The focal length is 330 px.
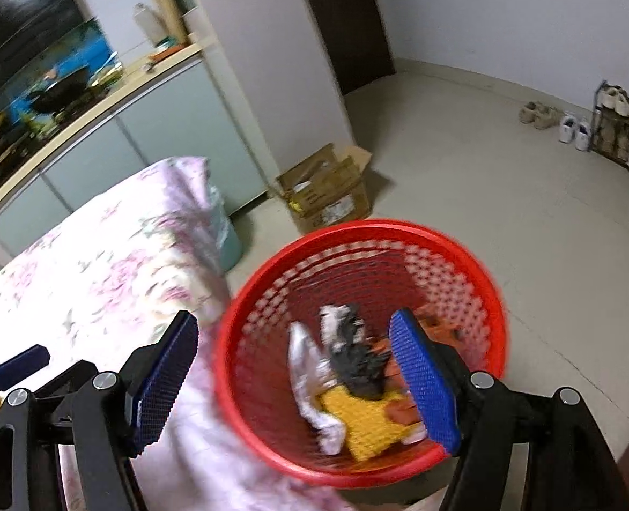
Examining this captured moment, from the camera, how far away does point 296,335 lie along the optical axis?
283mm

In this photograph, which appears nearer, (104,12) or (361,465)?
(361,465)

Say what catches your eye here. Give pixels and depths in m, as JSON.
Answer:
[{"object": "cloth", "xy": [110, 287], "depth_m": 0.297}, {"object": "floor", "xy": [538, 229], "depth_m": 0.934}, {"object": "basket", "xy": [243, 390], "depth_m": 0.224}, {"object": "cardboard box", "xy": [329, 191], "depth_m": 1.078}]

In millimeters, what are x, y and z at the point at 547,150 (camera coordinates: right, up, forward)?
(1042, 439, 1142)

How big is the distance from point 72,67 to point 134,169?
758mm

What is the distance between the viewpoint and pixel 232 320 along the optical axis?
0.25 meters

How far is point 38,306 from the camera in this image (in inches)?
13.00

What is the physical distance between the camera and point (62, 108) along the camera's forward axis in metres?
0.97

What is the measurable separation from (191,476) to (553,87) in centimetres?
196.0

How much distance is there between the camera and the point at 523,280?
33.55 inches

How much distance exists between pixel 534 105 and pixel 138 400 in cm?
181.6

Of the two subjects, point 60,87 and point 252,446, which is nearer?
point 252,446

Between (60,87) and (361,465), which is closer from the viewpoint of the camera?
(361,465)

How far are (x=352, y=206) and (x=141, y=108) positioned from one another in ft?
2.77

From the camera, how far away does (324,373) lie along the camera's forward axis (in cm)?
29.1

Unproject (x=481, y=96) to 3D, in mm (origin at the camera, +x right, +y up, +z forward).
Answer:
(973, 881, 1553)

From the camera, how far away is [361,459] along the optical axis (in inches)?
9.37

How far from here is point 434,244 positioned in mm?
244
